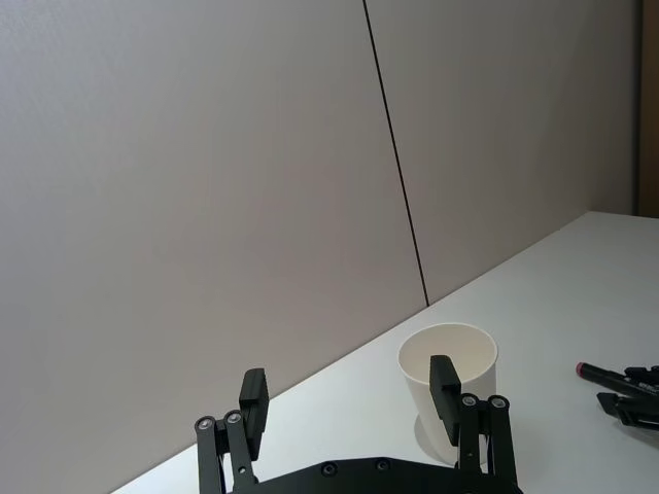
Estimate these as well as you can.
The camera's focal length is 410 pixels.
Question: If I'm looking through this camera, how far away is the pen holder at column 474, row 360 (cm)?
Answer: 37.7 cm

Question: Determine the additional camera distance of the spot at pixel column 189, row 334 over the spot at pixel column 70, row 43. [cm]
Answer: 10.9 cm

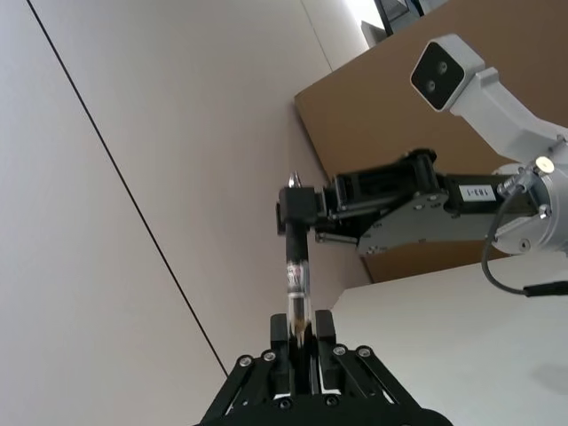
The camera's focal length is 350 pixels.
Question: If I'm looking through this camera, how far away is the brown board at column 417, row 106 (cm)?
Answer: 81.1 cm

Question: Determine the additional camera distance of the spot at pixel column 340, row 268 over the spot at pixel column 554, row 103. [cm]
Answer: 23.4 cm

